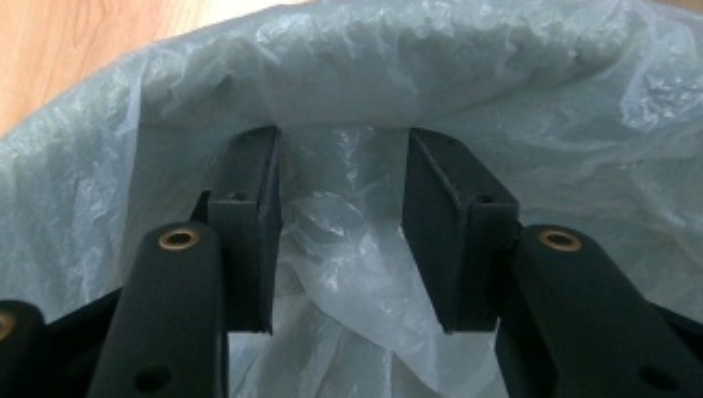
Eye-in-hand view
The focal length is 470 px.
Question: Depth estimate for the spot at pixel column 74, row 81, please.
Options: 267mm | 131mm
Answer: 267mm

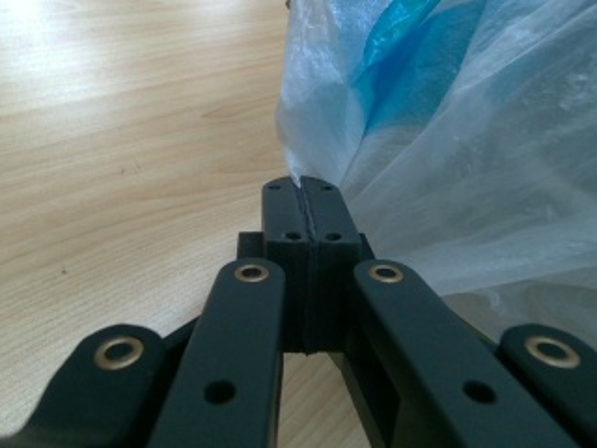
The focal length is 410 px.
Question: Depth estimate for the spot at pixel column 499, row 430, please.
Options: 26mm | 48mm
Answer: 48mm

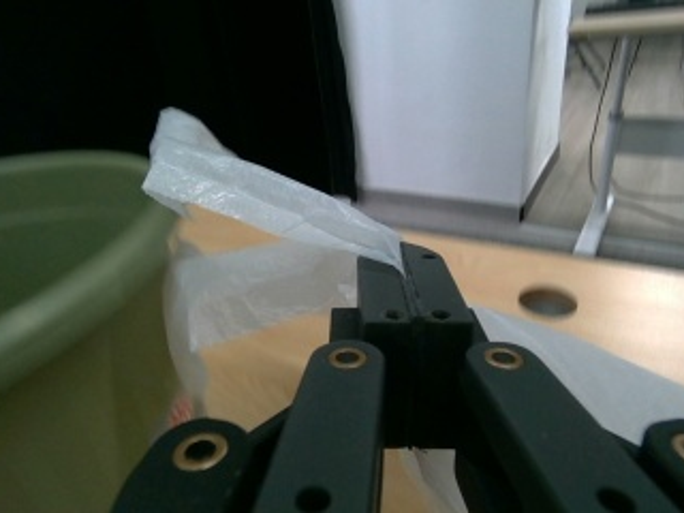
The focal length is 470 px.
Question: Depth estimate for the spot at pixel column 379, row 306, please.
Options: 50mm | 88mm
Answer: 88mm

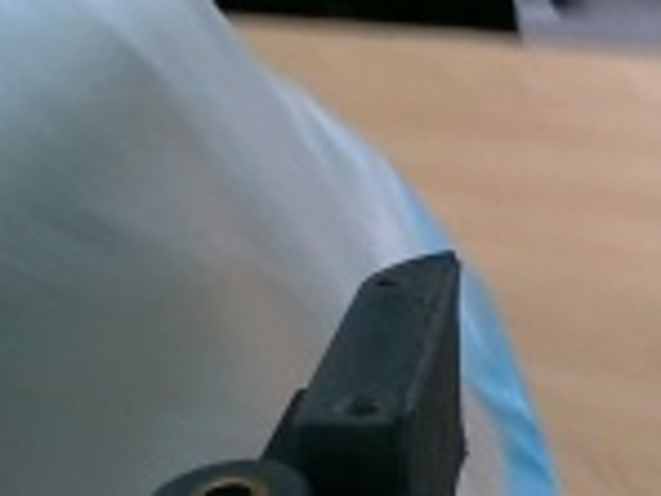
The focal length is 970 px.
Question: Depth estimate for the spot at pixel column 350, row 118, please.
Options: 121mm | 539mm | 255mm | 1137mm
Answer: 539mm

